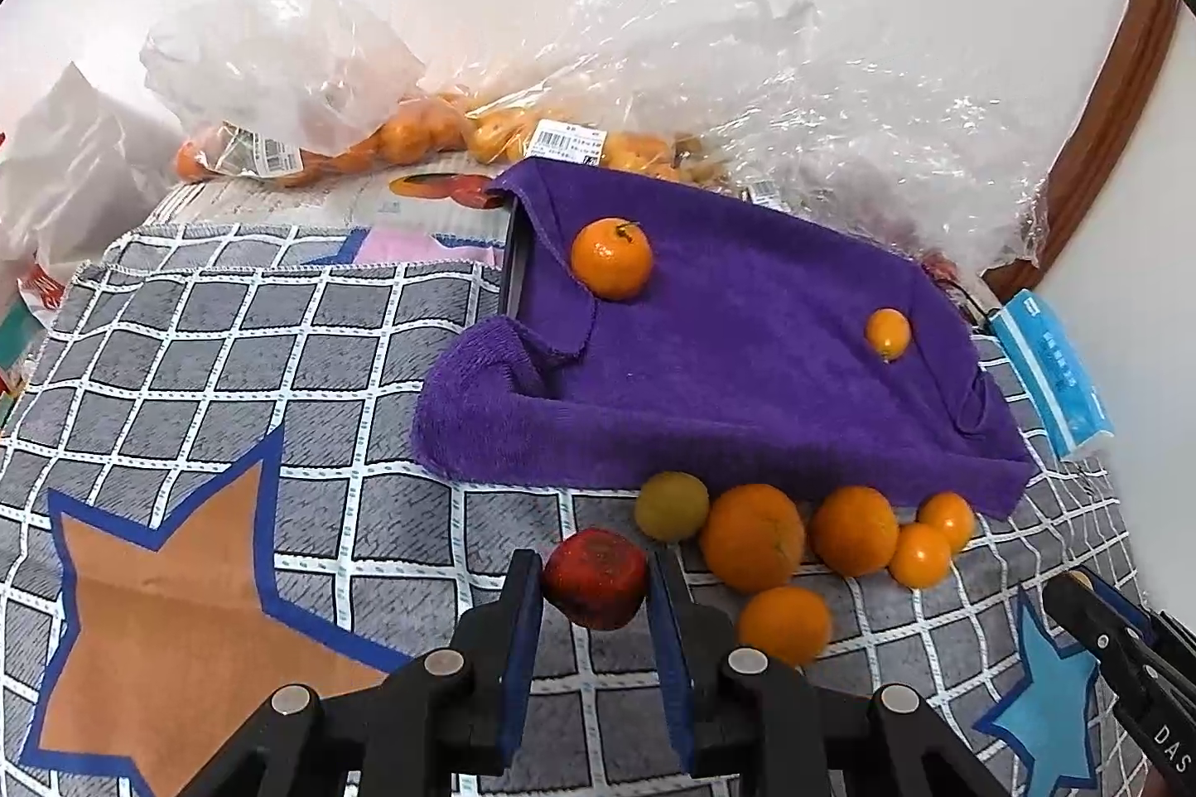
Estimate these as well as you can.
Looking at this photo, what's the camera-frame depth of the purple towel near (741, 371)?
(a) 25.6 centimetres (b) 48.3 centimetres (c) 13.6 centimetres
(a) 25.6 centimetres
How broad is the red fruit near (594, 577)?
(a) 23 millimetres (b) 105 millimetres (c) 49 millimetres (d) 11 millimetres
(a) 23 millimetres
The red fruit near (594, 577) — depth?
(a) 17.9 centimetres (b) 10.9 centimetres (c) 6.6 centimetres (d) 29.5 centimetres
(b) 10.9 centimetres
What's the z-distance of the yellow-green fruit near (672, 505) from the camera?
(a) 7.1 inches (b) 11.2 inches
(a) 7.1 inches
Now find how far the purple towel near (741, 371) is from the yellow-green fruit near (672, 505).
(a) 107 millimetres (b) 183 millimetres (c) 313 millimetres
(a) 107 millimetres
